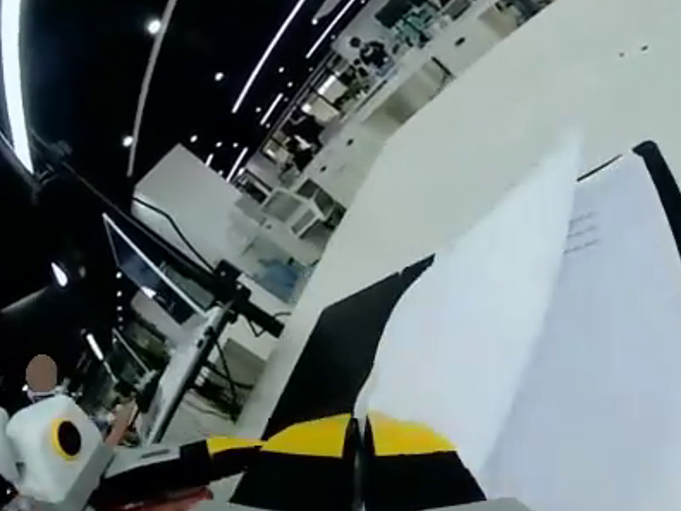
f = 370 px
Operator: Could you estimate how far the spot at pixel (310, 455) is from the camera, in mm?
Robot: 83
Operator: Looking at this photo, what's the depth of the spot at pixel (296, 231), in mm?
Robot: 3547
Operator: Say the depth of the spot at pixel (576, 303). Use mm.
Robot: 174
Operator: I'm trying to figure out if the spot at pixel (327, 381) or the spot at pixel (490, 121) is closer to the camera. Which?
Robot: spot at pixel (327, 381)
